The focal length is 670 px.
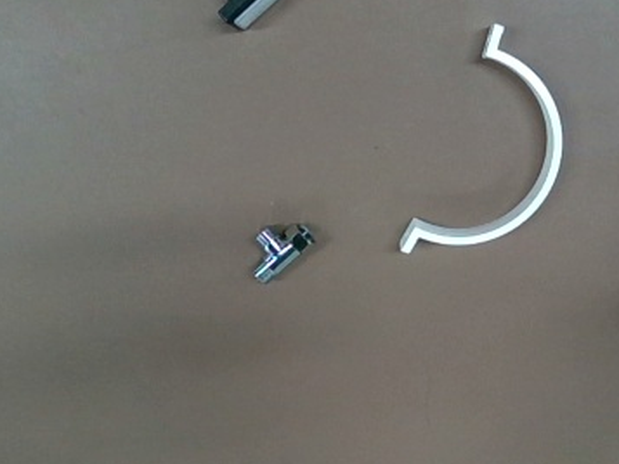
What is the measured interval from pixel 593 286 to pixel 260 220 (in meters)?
0.29

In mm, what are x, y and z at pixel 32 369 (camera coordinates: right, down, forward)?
(-254, 127, 634)

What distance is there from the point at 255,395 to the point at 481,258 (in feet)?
0.78

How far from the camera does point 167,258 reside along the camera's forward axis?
1.952 feet

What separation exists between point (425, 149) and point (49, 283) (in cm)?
35.1

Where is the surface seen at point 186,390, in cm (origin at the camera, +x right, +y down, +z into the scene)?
(-11.1, 14.4, 62.1)

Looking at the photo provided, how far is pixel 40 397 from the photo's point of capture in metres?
0.64

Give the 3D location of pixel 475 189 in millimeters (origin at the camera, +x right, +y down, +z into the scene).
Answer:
(138, -35, 550)

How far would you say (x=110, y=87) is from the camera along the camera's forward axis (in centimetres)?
56.6

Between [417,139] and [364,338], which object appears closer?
[417,139]

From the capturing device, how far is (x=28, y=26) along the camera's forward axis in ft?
1.85

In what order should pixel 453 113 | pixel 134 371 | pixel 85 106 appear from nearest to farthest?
pixel 453 113 < pixel 85 106 < pixel 134 371

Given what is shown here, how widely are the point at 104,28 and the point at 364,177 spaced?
0.798ft

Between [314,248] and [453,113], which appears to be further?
[314,248]

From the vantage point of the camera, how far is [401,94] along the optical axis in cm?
54.0

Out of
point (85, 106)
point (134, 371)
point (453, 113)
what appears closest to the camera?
point (453, 113)

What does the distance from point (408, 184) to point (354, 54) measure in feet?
0.37

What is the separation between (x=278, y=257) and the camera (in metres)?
0.56

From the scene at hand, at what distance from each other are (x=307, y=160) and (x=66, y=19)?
0.23 metres

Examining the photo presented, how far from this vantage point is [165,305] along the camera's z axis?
1.985 feet

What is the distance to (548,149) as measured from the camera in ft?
1.72

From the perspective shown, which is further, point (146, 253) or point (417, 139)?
point (146, 253)

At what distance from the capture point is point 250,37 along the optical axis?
544mm
